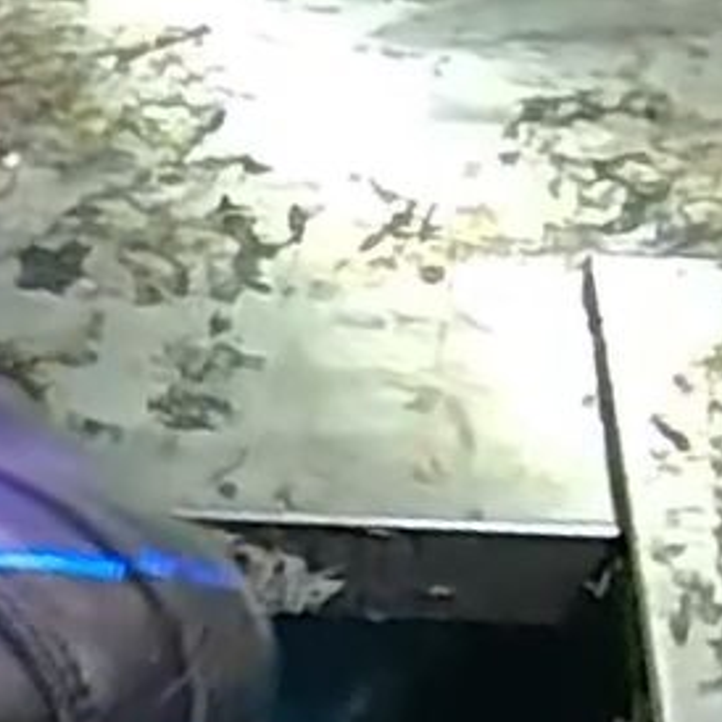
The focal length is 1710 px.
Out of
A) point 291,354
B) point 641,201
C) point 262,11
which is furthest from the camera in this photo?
point 262,11

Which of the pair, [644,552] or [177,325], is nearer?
[644,552]

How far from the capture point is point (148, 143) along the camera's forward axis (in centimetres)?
53.7

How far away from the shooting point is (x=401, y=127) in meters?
0.546

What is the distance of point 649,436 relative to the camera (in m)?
0.457

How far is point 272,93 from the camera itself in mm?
562

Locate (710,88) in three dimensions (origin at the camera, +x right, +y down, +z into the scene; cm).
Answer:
(11.6, -9.1, 57.3)

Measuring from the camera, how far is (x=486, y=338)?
1.610 feet

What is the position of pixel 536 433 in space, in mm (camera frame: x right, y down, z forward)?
(47, 19, 467)

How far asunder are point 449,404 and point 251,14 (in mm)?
193

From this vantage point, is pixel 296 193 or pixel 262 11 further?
pixel 262 11

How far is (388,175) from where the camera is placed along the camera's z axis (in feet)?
1.734

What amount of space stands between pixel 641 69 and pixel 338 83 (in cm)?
10.2

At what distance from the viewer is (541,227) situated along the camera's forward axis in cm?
52.2

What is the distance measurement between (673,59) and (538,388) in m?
0.167

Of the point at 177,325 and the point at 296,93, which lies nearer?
the point at 177,325

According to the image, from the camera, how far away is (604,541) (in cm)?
44.6

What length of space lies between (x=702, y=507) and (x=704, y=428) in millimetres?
27

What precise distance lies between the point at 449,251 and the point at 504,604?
109 mm

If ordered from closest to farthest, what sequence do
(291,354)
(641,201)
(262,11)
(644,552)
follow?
(644,552) < (291,354) < (641,201) < (262,11)

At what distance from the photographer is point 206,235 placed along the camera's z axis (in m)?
0.510

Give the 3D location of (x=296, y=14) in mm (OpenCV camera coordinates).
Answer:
(-23, -122, 596)

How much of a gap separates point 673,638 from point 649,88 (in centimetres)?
22.2
